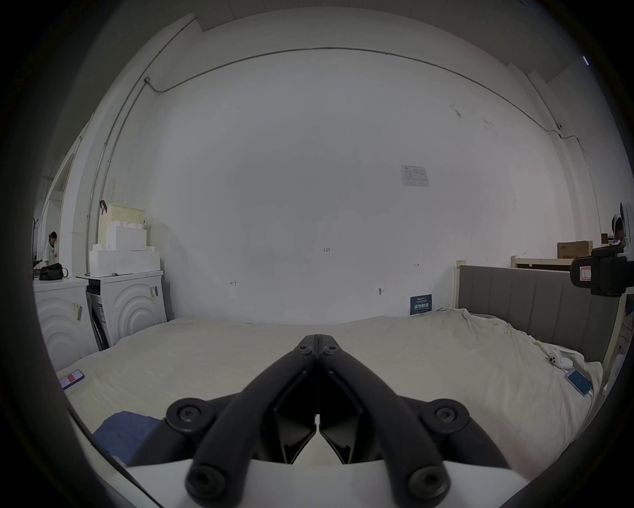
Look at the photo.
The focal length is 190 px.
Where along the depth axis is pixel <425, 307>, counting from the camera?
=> 115.7 cm, roughly.
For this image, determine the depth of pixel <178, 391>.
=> Approximately 37.8 cm.
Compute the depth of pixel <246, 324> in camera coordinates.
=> Maybe 108.2 cm.
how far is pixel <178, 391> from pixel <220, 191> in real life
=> Best guess: 125.5 cm.
